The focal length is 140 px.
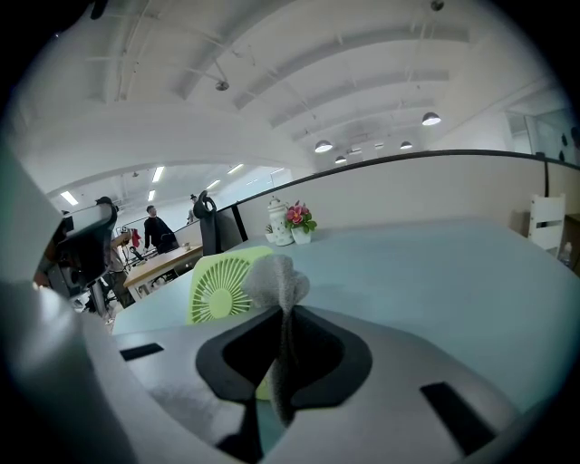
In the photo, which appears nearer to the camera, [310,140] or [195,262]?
[195,262]

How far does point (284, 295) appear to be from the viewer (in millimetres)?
99

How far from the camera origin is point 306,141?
4.889 meters

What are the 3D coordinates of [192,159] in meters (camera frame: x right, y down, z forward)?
(-1.773, -1.402, 1.951)

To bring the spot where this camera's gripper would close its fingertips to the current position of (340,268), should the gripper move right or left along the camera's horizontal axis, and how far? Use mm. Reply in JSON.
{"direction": "right", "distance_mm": 117}

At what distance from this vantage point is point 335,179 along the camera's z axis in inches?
20.08

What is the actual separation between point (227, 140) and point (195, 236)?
99.16 inches

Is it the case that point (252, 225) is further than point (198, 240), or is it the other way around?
point (198, 240)

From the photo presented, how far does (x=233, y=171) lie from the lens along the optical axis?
4.947 m

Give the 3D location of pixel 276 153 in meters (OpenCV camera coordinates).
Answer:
(-0.445, -2.666, 3.967)

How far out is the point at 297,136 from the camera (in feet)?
14.838

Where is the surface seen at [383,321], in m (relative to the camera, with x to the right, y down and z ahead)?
(0.120, 0.110, 0.139)

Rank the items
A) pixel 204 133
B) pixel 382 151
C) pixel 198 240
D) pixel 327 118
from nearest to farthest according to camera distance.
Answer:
1. pixel 198 240
2. pixel 204 133
3. pixel 327 118
4. pixel 382 151

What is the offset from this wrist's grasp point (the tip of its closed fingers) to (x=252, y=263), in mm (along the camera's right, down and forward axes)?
(-38, -22, 47)

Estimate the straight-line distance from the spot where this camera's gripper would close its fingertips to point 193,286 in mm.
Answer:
137

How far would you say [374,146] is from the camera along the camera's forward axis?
4.323 m

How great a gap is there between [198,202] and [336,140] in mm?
6187

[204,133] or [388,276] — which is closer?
[388,276]

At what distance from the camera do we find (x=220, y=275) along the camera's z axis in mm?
155

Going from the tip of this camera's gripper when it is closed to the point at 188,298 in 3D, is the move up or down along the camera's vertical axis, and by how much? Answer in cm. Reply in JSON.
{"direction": "down", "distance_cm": 11.9}

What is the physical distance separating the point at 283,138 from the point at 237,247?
16.442ft

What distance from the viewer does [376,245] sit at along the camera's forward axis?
0.335 meters

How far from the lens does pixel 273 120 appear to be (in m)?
3.502

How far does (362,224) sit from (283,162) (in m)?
4.527

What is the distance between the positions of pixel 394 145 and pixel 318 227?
617.5cm

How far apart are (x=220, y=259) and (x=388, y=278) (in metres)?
0.273

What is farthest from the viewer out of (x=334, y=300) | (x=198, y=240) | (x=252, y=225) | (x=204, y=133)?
(x=204, y=133)
